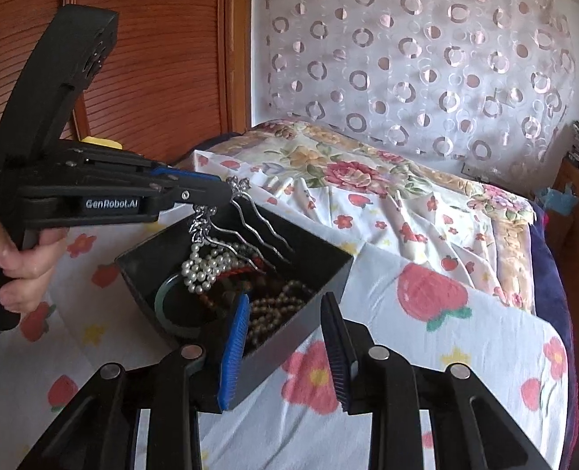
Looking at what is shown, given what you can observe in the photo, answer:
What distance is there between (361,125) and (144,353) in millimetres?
1975

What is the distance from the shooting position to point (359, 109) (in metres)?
1.756

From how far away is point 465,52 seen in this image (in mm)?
1155

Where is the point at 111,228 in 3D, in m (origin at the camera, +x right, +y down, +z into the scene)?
(-0.223, -0.007, 0.291)

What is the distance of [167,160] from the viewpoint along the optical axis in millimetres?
1019

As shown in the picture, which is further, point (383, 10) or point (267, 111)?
point (267, 111)

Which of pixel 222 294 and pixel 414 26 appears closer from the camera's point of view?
pixel 222 294

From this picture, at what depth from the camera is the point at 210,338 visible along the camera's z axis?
8.3 cm

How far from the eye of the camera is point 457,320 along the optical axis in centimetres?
20.6

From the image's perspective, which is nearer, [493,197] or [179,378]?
[179,378]

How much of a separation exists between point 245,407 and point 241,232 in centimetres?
14.9

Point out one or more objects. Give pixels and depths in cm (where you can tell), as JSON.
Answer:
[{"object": "green bangle", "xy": [171, 307]}, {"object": "silver hair comb", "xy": [242, 222], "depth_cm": 24.3}, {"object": "white pearl strand", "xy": [202, 271]}]

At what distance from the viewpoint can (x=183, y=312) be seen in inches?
8.01

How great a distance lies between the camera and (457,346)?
186mm

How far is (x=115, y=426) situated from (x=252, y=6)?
7.923ft

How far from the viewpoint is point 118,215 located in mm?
101

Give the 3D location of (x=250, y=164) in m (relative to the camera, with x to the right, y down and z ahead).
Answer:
(-0.139, -0.251, 0.952)

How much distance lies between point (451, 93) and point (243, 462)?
195.6 cm
